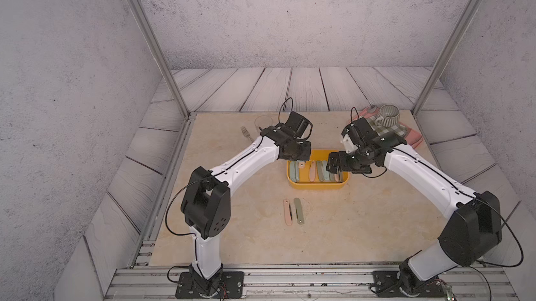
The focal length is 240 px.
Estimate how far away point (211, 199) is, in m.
0.477
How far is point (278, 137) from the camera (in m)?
0.628
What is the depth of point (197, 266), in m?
0.604
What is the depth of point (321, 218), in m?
0.885
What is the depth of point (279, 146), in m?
0.613
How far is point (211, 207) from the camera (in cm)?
47.8
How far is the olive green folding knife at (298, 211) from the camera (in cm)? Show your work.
Endpoints: (296, 198), (301, 224)
Actual size ≈ 9.7 cm
Size in the image = √((301 - 296)² + (224 - 198)²) = 26 px
Distance from the camera = focal length · actual size / size in the image = 240 · 9.7 / 26 = 89.5 cm
